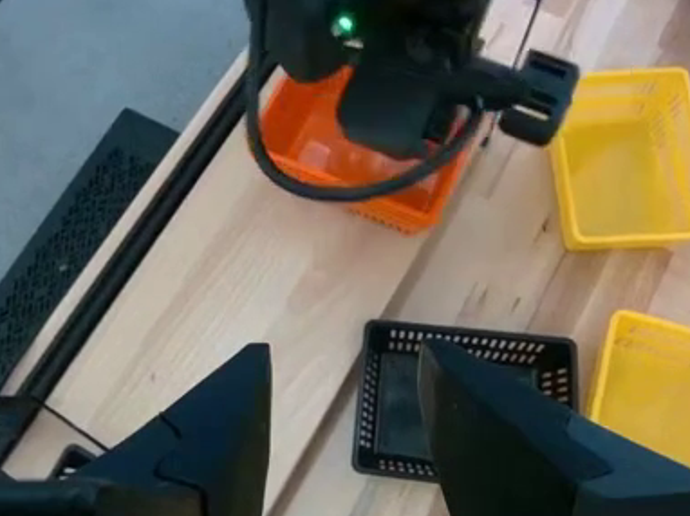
Input: To center the black basket @ (389, 448) on the gripper's axis, what sideways and vertical motion is required, in centimetres?
Output: right: 6.9 centimetres, down: 24.2 centimetres
Input: How far forward, along the gripper's axis, is the black basket @ (389, 448) from the tips of the jaws, in centimetres?
Output: 29.3 centimetres
Input: Tell me the along-axis distance from the gripper's tips to the orange basket @ (313, 152). I need it in centimetres.
Output: 43.6 centimetres
